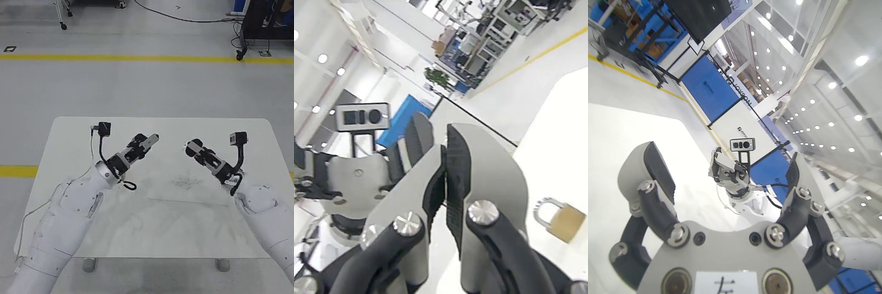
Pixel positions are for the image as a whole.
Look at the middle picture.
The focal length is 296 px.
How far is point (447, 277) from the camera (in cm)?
68.3
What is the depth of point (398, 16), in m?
5.470
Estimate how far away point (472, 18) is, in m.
6.287
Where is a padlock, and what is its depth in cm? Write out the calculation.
Pixel: (560, 220)
Edges: (548, 232), (566, 202)
Size in the image = √((566 − 548)² + (232 − 202)²) = 35 px
Physical size ≈ 4.3 cm
Depth = focal length × physical size / size in the image = 296 × 4.3 / 35 = 36.4 cm
